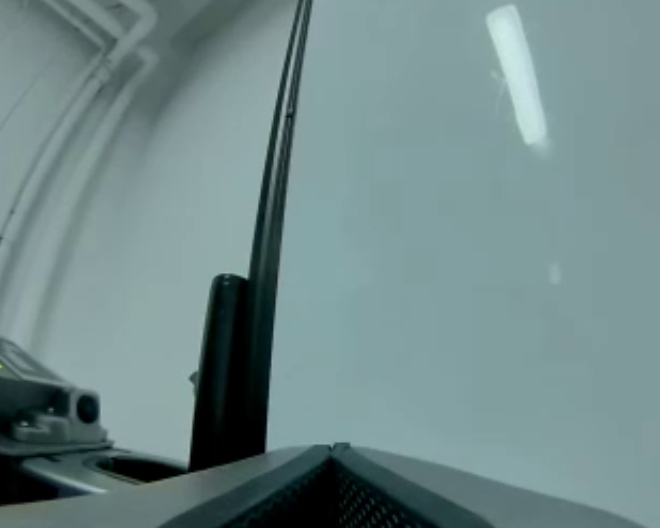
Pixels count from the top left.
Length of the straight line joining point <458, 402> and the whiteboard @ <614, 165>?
I'd say 11.0 centimetres.
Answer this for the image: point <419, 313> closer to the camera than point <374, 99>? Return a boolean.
true
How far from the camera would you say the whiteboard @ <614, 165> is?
Depth: 10.1 centimetres.
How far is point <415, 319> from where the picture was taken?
Estimated at 12.3 centimetres.
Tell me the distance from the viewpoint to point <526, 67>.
I'd estimate 14.0 centimetres.
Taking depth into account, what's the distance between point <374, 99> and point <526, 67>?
Straight line: 8.7 centimetres.
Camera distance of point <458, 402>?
Around 10.6 centimetres.
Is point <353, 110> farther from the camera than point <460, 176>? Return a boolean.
true
